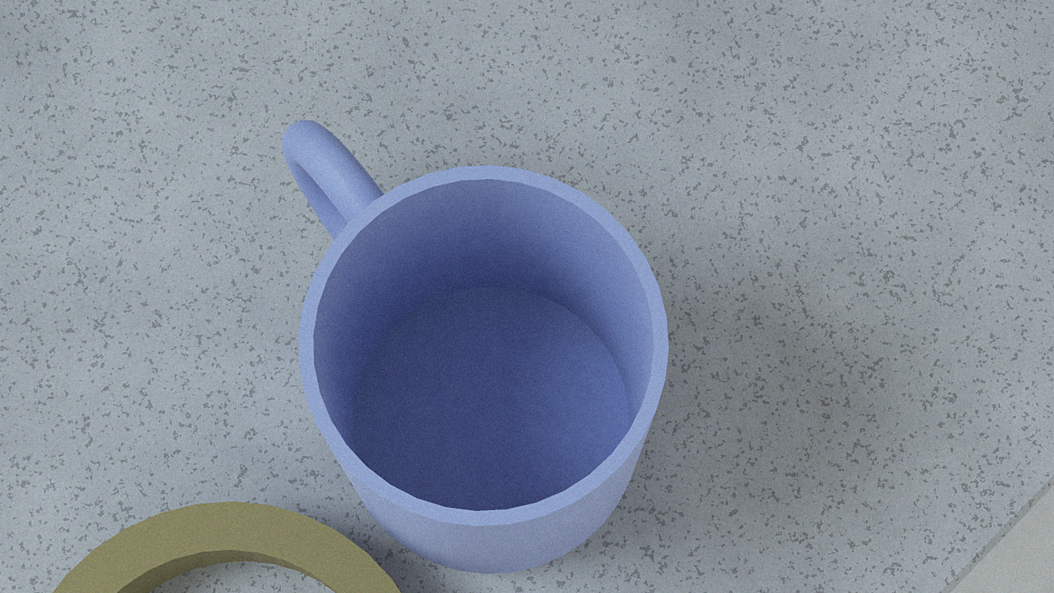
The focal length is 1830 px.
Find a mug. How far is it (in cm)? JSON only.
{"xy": [476, 354], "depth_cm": 46.0}
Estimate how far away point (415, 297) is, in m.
0.45
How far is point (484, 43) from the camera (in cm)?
48.5
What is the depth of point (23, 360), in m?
0.46
